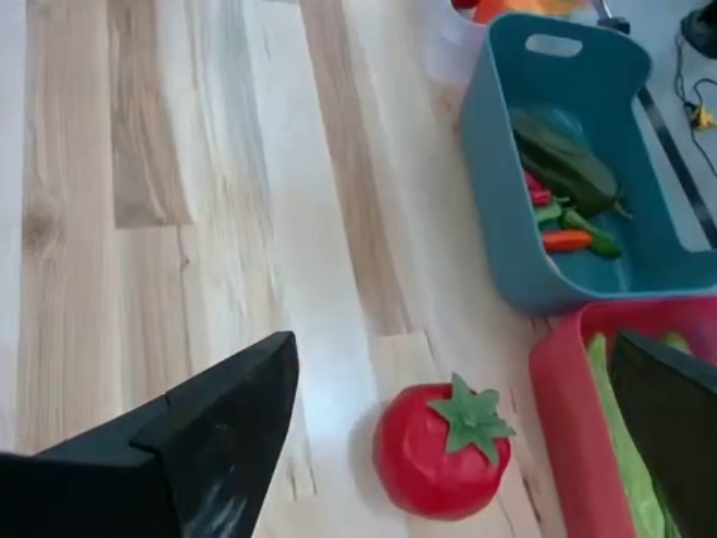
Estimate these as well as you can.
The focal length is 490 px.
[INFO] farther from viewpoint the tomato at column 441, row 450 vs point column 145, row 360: Point column 145, row 360
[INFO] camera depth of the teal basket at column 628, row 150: 35.5 centimetres
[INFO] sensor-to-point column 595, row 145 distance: 38.1 centimetres
